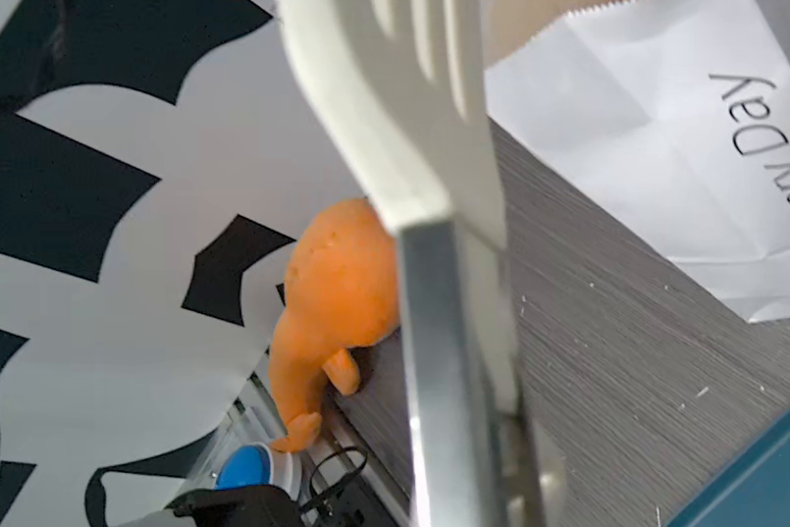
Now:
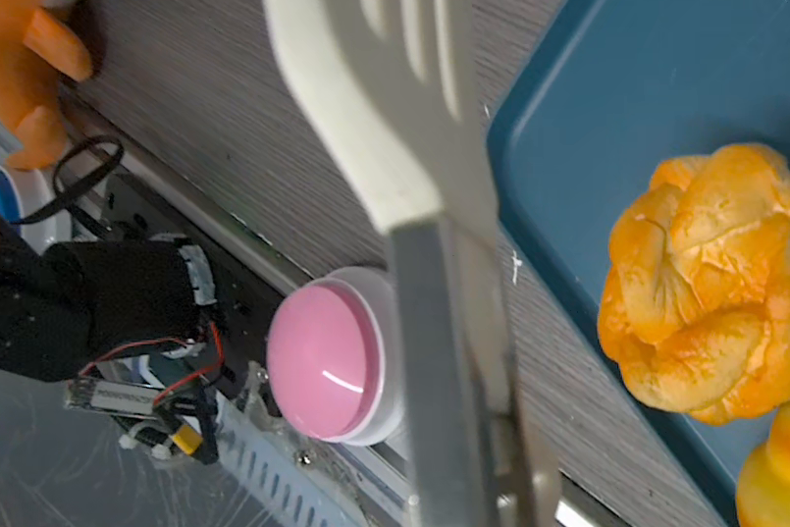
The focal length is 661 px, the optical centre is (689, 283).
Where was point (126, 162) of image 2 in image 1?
[364, 470]
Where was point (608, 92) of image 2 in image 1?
out of view
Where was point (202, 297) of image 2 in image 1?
out of view
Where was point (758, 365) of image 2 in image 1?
out of view
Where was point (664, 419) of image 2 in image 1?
out of view
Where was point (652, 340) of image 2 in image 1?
out of view
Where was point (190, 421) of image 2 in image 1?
out of view
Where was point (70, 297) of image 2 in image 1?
out of view
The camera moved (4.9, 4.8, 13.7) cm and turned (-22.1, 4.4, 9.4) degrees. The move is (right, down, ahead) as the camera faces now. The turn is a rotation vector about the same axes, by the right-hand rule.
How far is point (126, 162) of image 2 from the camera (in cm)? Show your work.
Match in image 1: (364, 470)
Lens distortion: small, but non-square pixels can throw off triangulation
Depth by eye: about 43.3 cm
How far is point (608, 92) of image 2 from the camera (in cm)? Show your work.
Match in image 1: out of view, so can't triangulate
Depth by eye: about 27.2 cm
